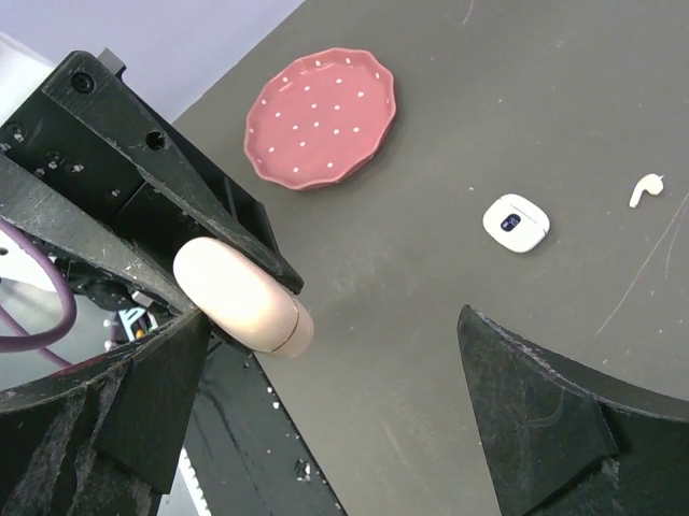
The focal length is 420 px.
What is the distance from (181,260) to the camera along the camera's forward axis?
143 mm

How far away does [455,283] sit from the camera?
401 millimetres

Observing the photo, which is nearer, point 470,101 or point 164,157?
point 164,157

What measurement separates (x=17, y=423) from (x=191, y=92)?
70.0cm

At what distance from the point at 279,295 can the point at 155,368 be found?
4.4cm

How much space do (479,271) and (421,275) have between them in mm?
55

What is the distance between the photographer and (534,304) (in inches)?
14.54

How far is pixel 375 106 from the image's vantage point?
489 mm

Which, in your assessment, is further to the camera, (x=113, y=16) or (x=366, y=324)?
(x=113, y=16)

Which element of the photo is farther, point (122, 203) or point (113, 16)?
point (113, 16)

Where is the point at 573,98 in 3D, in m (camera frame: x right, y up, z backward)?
(0.229, 0.164, -0.418)

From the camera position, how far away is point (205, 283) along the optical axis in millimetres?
138

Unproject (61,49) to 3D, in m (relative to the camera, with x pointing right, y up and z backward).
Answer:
(-0.363, 0.272, -0.536)

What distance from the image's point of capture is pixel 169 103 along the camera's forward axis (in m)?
0.661

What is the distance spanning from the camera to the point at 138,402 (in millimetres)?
96

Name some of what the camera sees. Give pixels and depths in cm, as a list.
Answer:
- white charging case [516, 223]: 37.6 cm

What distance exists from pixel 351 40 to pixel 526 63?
0.229 meters

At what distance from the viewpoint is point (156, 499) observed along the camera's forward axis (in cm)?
10.7
